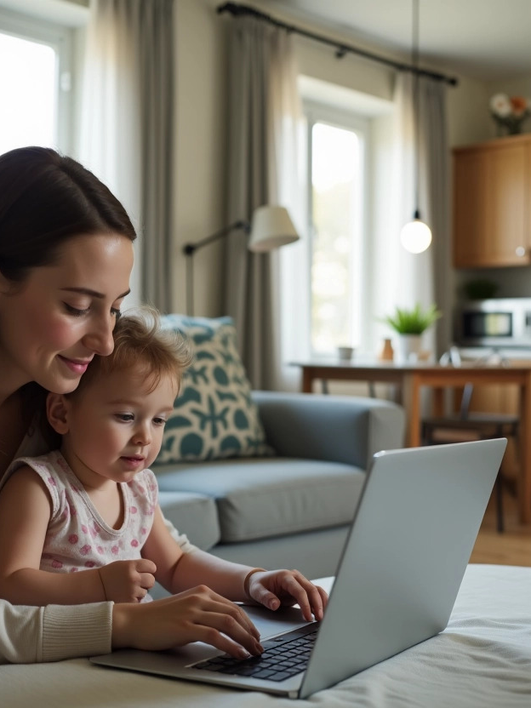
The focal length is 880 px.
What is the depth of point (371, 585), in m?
0.817
